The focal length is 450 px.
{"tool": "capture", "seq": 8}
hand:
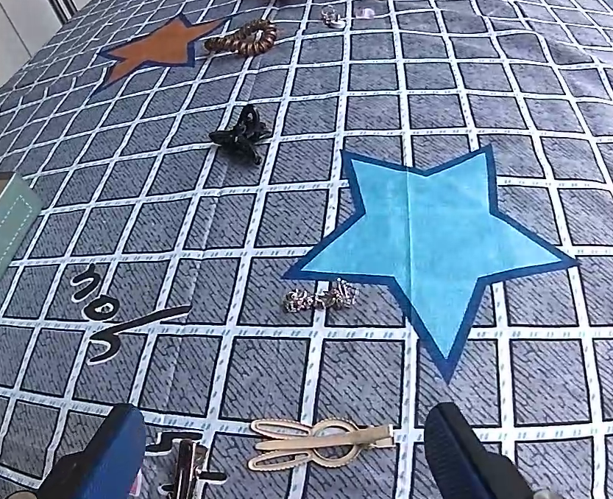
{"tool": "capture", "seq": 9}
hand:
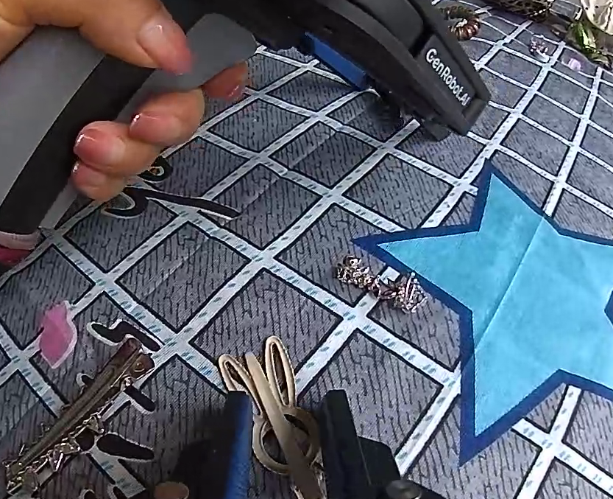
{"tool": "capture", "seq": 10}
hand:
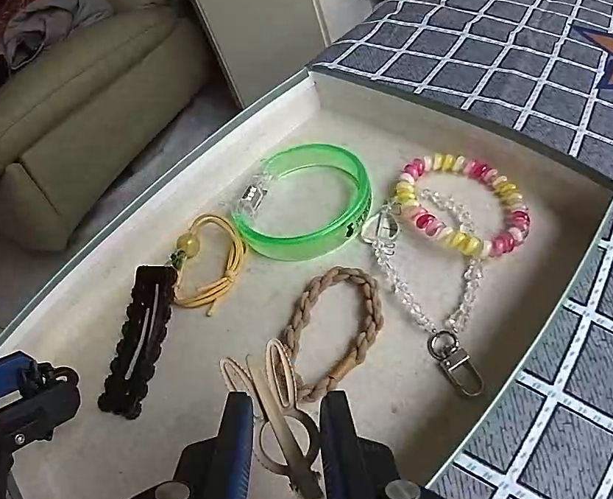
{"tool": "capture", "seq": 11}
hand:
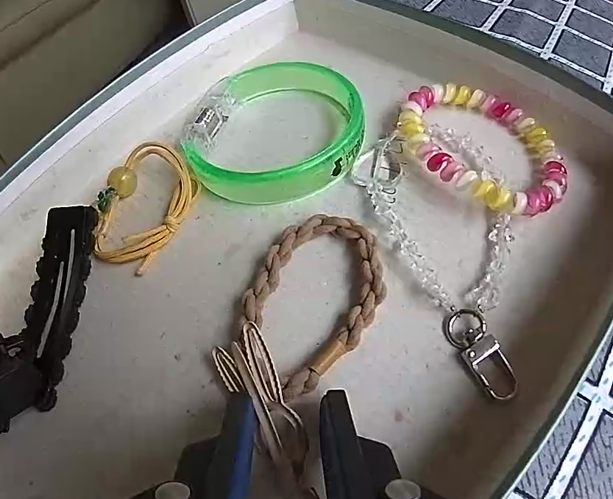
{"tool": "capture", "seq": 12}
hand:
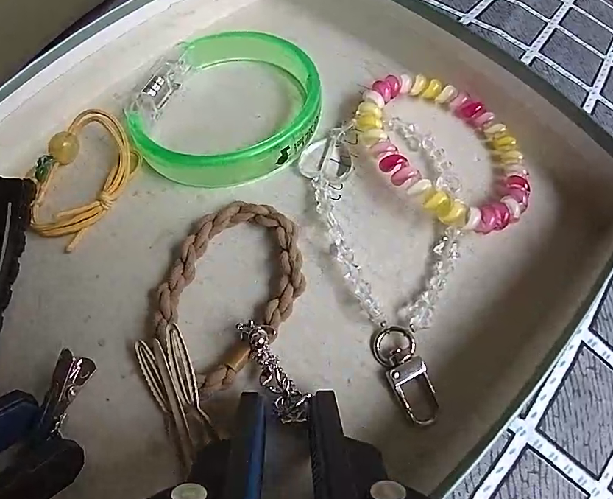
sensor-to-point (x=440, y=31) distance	16.4 centimeters
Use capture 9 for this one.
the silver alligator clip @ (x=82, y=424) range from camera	11.5 centimeters
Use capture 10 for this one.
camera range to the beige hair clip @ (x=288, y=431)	12.1 centimeters
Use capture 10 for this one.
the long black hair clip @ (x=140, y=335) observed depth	21.7 centimeters
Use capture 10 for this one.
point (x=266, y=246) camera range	22.4 centimeters
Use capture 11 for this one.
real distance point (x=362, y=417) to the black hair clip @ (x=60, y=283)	12.1 centimeters
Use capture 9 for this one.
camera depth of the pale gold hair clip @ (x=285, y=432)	12.0 centimeters
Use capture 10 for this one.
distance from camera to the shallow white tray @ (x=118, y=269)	25.3 centimeters
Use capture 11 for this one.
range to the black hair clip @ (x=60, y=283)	15.6 centimeters
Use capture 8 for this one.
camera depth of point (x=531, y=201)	21.1 centimeters
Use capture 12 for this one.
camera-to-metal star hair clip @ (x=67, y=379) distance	12.5 centimeters
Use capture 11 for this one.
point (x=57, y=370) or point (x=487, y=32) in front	point (x=57, y=370)
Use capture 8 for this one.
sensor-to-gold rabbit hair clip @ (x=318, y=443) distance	15.7 centimeters
